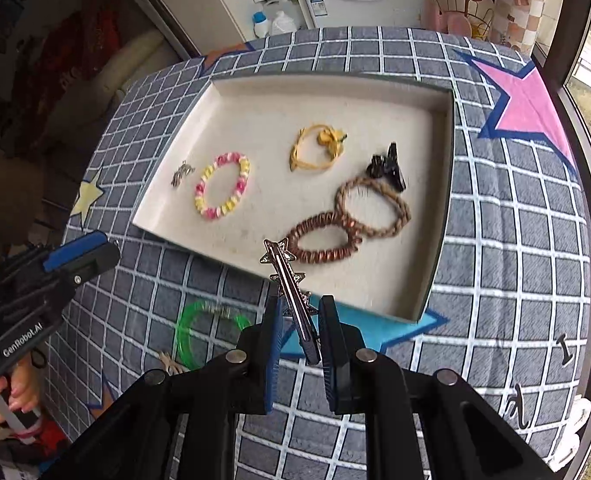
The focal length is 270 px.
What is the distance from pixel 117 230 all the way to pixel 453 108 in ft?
1.365

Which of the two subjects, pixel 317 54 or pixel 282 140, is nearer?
pixel 282 140

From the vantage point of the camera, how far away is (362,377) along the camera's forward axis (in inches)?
2.72

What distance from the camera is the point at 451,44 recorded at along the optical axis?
241 millimetres

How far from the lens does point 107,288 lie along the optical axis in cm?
28.8

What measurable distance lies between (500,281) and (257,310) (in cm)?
20.4

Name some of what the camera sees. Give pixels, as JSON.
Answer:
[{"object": "brown coiled hair tie", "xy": [320, 241]}]

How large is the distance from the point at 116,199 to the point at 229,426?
0.394 m

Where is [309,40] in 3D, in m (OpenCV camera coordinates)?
(0.019, -0.291, 0.311)

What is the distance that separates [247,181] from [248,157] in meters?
0.029

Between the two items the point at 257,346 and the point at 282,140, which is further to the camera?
the point at 282,140

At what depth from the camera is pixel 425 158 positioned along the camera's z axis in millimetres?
211

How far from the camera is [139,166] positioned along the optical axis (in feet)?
1.104

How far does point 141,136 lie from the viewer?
362mm

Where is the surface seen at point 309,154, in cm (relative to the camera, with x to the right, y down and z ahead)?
(1.3, -8.1, 24.6)

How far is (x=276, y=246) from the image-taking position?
0.135 metres

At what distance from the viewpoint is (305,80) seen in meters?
0.253
